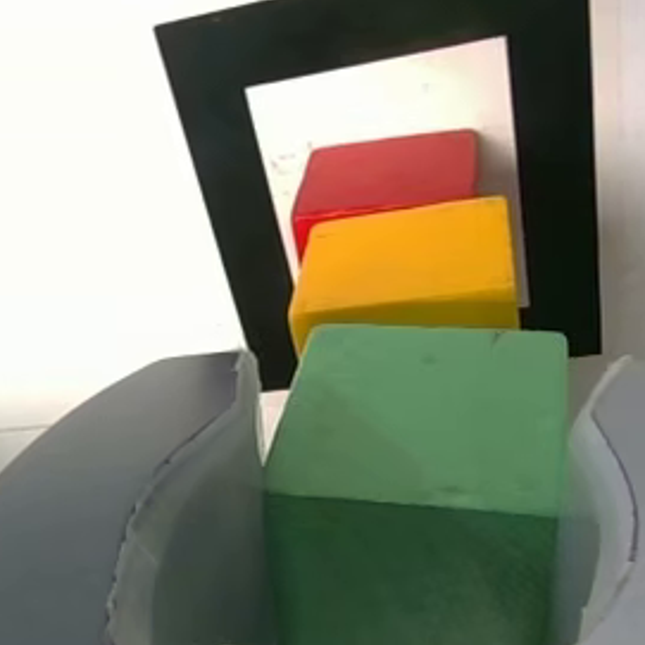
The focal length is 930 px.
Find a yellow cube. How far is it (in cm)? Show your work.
Location: (429, 267)
Edge pixels: (297, 287), (512, 261)
Span in pixels = √((512 − 297)² + (287 − 261)²) = 217 px
True span ≈ 3.9 cm
Depth = focal length × true span / span in pixels = 930 × 3.9 / 217 = 16.7 cm
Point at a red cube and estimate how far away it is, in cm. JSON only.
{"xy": [355, 179], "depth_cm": 21.1}
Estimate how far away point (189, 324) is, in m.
0.270
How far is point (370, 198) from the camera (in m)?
0.201
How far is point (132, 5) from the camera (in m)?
0.216
